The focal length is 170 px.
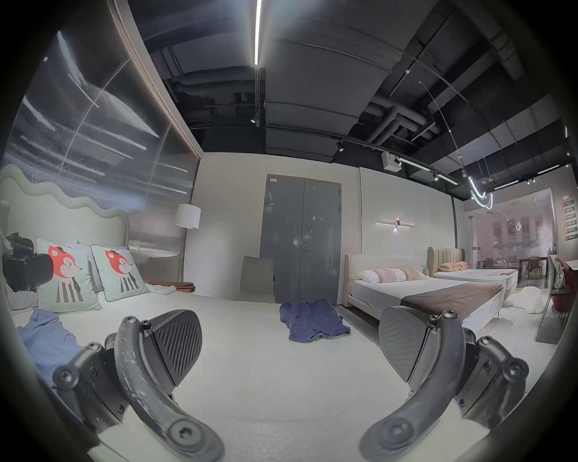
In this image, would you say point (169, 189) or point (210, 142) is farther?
point (210, 142)

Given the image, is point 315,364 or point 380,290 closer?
point 315,364

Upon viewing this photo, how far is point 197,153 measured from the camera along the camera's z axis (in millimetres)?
2783

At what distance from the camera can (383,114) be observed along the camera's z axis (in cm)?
245.9

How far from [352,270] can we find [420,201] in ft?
8.742

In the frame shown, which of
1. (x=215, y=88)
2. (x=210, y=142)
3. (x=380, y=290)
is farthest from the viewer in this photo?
(x=210, y=142)

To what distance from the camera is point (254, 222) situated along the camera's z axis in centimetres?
294.1

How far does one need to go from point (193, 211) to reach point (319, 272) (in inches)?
90.12

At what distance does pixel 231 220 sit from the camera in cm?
288.5

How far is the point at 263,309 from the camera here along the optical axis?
110.4cm

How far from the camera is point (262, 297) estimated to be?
172.4cm

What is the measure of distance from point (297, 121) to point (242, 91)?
1.235m

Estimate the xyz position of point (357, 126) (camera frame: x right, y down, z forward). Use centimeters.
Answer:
(151.9, -233.3, 315.4)

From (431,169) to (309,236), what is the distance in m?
2.986

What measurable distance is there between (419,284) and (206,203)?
12.470 feet

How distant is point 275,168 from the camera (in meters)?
3.109

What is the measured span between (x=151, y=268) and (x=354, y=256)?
3159 mm

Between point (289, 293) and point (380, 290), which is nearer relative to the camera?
point (380, 290)

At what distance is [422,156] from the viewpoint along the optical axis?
295.3 centimetres

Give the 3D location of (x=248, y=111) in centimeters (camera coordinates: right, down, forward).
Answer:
(-84.8, -250.2, 295.4)

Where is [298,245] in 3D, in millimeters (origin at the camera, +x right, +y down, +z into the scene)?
(170, 255, 2993)

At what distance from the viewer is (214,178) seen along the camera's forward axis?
294.3cm

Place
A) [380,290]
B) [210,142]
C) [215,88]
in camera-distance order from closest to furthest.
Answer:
[380,290], [215,88], [210,142]
